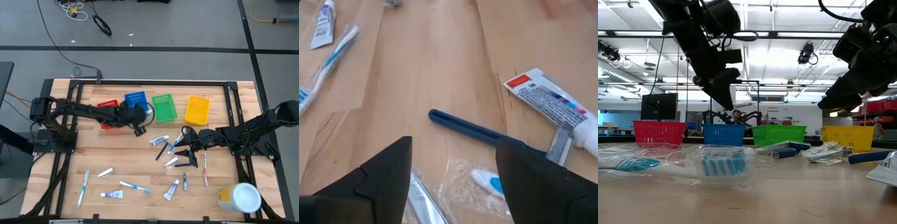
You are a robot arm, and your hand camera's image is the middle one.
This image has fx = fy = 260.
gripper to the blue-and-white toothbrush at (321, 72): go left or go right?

left

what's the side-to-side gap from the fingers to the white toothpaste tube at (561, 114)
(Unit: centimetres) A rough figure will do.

8 centimetres to the right

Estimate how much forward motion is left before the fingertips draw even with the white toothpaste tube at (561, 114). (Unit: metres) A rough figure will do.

0.07 metres

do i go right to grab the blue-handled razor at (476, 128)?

yes

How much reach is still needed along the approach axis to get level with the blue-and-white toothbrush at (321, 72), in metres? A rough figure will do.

0.21 metres

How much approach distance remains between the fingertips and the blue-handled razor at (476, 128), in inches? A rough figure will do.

4 inches

